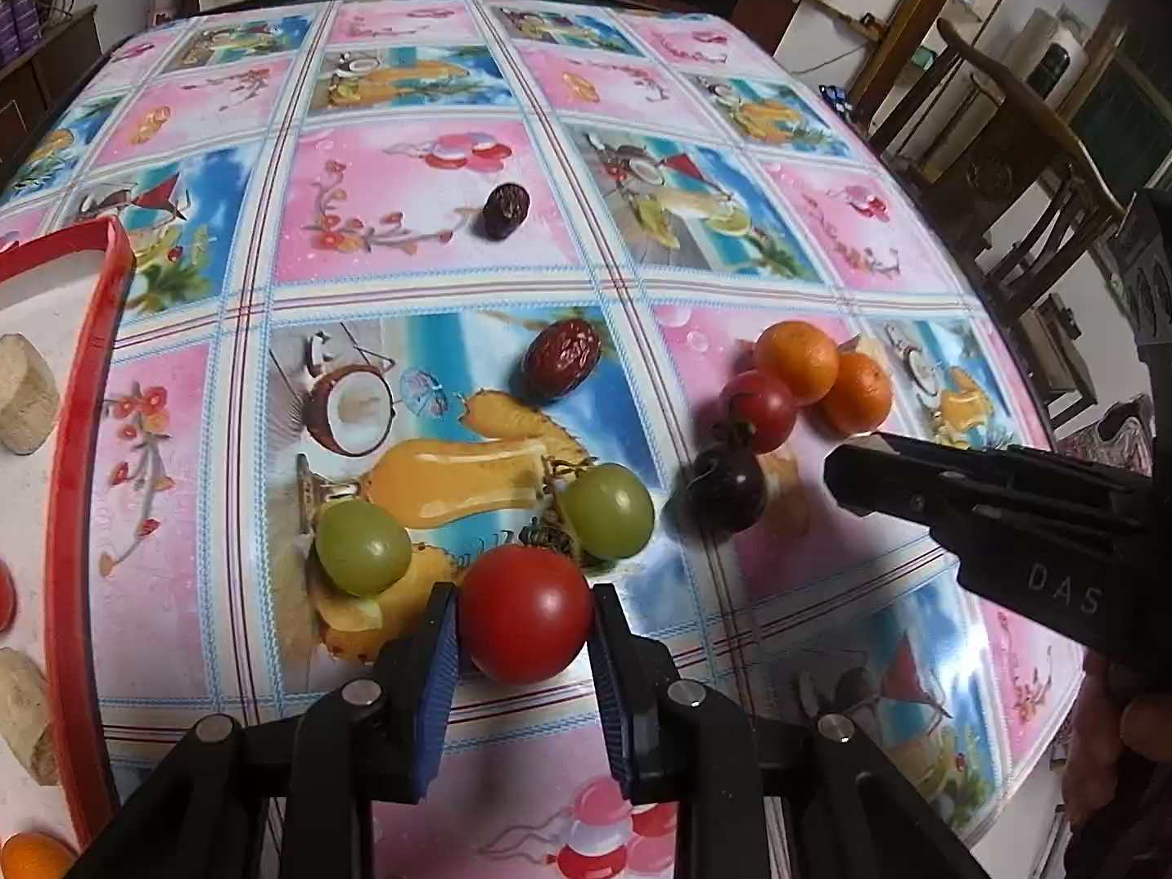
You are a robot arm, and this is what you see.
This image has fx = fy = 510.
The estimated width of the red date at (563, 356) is 20 mm.
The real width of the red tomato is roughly 29 mm.
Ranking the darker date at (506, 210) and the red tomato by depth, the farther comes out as the darker date.
